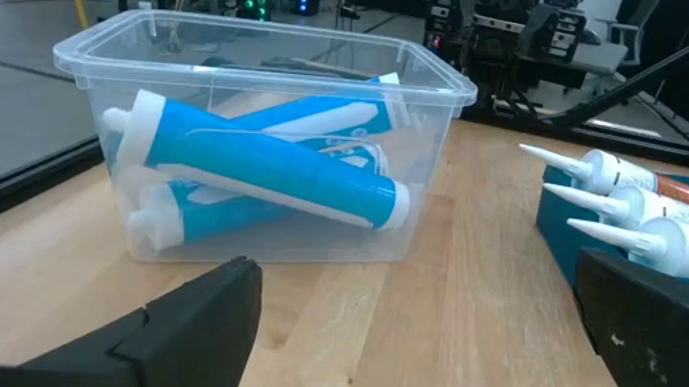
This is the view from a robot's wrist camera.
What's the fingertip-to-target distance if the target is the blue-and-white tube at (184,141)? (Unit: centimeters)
20.1 cm
